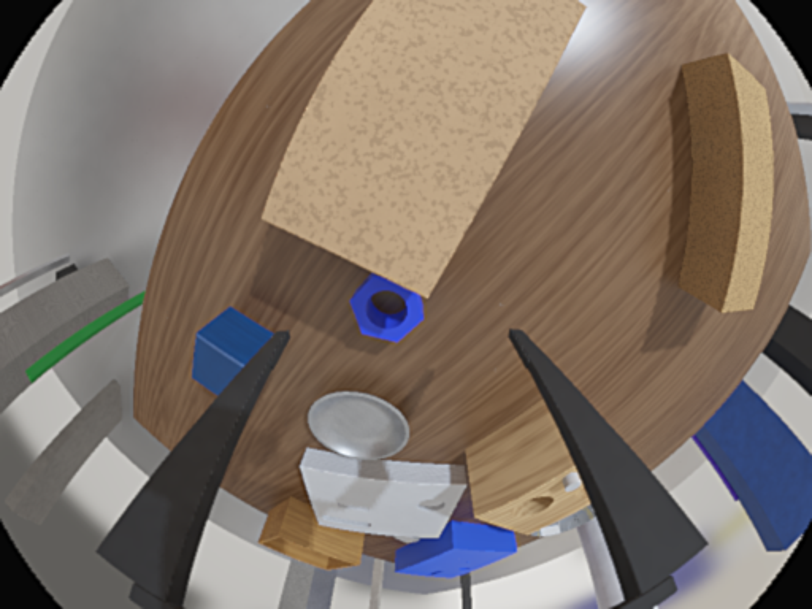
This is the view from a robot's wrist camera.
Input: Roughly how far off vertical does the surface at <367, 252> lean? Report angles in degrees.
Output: Approximately 90 degrees
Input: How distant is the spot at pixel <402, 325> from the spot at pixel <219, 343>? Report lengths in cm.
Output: Approximately 12.1 centimeters
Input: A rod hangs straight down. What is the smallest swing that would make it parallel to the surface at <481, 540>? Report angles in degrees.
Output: Approximately 0 degrees
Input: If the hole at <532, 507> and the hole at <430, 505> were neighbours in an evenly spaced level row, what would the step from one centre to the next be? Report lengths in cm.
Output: Approximately 11.0 centimeters
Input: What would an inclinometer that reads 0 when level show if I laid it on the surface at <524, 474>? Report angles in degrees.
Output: Approximately 90 degrees
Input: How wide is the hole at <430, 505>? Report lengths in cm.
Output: Approximately 3.0 centimeters
